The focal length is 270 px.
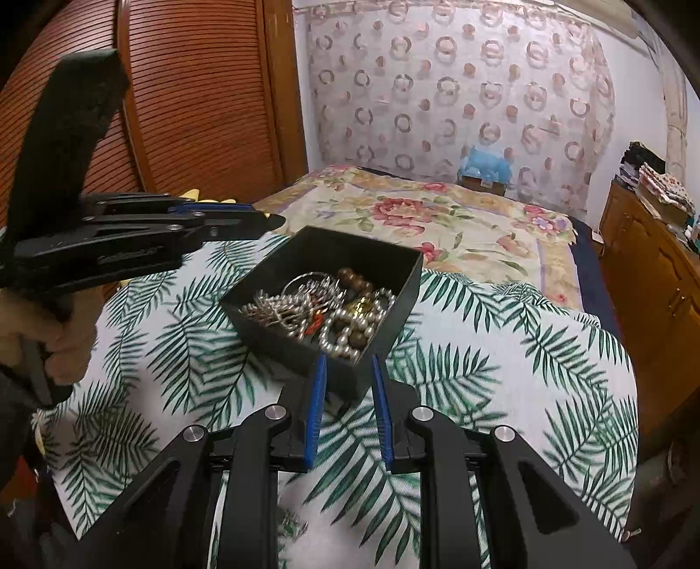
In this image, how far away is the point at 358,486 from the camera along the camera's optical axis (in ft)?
0.473

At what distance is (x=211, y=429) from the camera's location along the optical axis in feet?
0.580

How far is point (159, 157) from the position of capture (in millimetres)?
699

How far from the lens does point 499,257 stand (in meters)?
0.785

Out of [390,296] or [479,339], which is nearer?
[479,339]

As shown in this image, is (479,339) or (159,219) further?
(479,339)

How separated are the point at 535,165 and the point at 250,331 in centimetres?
201.6

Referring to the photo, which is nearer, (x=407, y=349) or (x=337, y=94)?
(x=407, y=349)

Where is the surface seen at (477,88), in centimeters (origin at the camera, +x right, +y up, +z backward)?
(86.1, 138.8, -125.8)

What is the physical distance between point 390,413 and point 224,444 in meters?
0.053

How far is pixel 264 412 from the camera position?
0.255 ft

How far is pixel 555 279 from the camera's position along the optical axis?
0.686 m

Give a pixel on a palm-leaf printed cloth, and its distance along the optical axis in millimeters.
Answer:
[502, 358], 204 millimeters

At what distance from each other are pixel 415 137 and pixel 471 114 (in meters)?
0.471

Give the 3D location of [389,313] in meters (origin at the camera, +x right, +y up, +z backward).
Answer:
(0.027, -0.012, -0.179)

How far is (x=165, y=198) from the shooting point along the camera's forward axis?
14.5 centimetres

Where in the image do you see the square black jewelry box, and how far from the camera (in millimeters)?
(385,267), 252 millimeters

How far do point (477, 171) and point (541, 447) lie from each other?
1.895 metres

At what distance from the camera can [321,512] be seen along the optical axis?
132 mm
